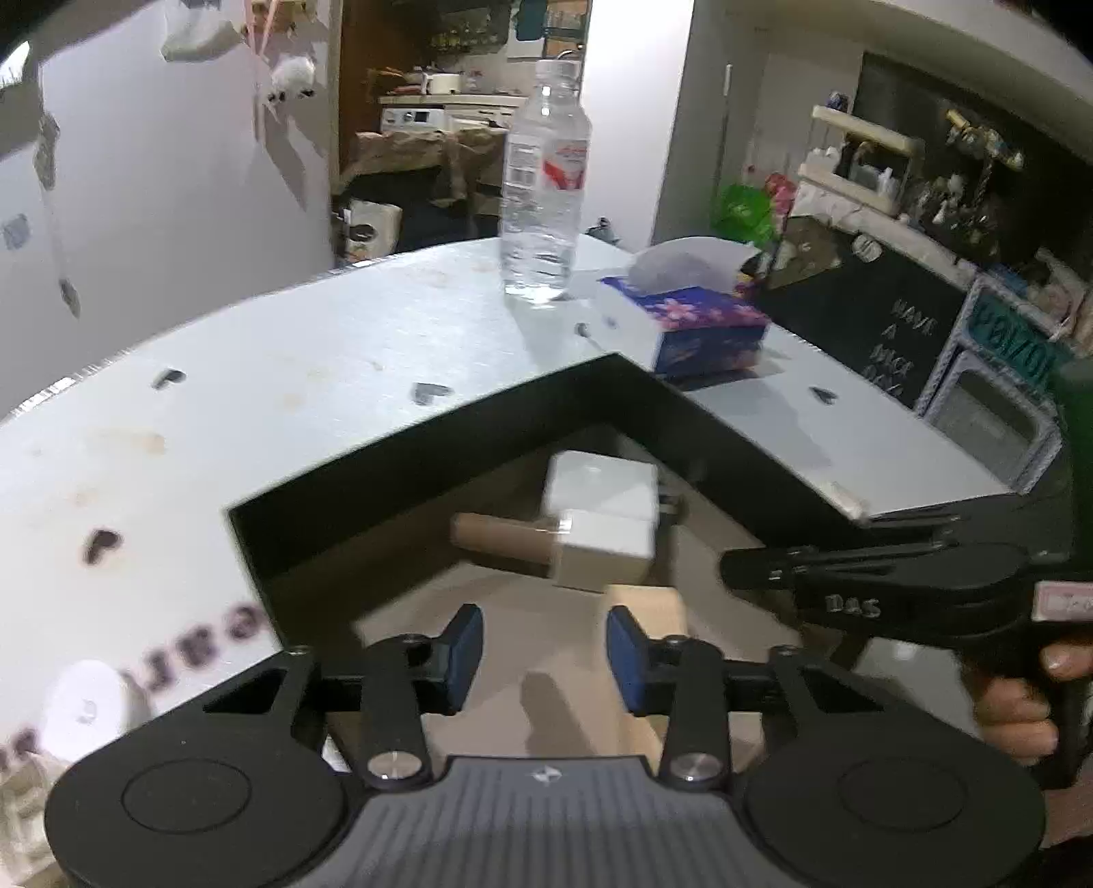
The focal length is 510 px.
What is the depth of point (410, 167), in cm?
85.2
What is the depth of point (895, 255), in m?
1.025
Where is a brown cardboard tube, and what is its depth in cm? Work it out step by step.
Location: (487, 535)
Opposite edges: (451, 533), (554, 543)
Apparent size = √((554 - 451)² + (543 - 533)²) = 103 px
Actual size ≈ 4.4 cm
Distance from the camera = focal length × actual size / apparent size = 510 × 4.4 / 103 = 21.8 cm
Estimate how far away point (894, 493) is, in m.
0.306
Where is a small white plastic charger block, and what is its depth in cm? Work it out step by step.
Location: (601, 550)
Opposite edges: (555, 545), (651, 560)
Apparent size = √((651 - 555)² + (560 - 545)²) = 97 px
Actual size ≈ 4.0 cm
Distance from the camera = focal length × actual size / apparent size = 510 × 4.0 / 97 = 21.0 cm
